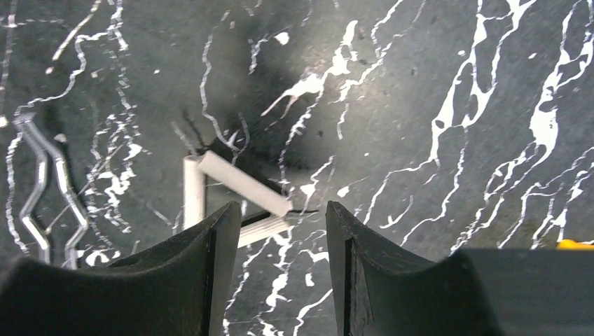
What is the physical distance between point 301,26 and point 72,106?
121 millimetres

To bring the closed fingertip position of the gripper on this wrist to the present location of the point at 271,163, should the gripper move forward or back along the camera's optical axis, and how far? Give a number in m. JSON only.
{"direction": "forward", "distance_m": 0.021}

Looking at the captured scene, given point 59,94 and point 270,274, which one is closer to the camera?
point 59,94

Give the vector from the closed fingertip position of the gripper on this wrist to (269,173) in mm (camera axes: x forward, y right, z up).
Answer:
(23, -8, 16)

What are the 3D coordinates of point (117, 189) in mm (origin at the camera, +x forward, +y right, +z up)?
(170, -101, -10)

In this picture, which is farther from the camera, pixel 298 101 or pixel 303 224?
pixel 303 224

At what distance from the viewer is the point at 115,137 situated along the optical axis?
0.16 m

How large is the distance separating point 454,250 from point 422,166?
0.228 feet

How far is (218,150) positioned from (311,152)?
2.01 inches

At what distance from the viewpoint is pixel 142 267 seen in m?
0.07

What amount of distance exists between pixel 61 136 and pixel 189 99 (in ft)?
0.23

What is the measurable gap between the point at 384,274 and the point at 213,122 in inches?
5.11

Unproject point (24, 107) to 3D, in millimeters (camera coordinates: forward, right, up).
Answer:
(150, -136, 32)

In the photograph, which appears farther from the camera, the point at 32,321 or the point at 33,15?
the point at 33,15

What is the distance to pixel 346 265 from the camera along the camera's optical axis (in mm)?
88

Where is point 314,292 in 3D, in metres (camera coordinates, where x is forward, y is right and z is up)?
(0.208, 0.012, -0.084)

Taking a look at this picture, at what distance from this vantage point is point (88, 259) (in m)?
0.19

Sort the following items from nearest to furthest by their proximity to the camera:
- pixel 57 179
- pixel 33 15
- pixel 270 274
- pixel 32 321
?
1. pixel 32 321
2. pixel 33 15
3. pixel 57 179
4. pixel 270 274

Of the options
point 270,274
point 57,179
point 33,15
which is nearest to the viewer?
point 33,15

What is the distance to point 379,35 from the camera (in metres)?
0.15

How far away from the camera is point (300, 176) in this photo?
0.573 ft

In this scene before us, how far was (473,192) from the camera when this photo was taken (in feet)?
0.61

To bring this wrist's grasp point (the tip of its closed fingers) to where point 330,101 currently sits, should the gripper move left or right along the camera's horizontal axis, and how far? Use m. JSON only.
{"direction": "right", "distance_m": 0.025}

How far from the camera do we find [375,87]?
0.16 meters

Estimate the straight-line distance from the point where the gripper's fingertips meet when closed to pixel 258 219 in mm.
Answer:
39

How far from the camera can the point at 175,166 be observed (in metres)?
0.17

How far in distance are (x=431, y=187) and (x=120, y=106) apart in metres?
0.18
